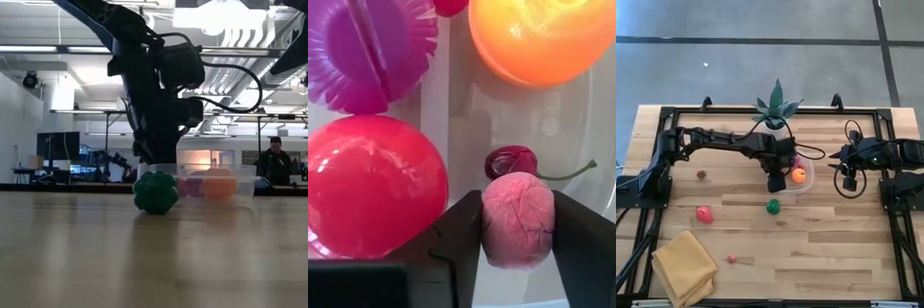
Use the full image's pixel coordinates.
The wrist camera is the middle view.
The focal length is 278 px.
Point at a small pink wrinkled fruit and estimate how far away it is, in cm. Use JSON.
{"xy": [516, 224], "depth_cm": 8.7}
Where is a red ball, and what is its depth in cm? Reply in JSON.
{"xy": [364, 185], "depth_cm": 8.4}
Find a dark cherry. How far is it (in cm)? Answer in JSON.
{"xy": [509, 160], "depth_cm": 11.4}
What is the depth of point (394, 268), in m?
0.03
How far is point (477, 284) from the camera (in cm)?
13.5
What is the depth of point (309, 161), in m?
0.08
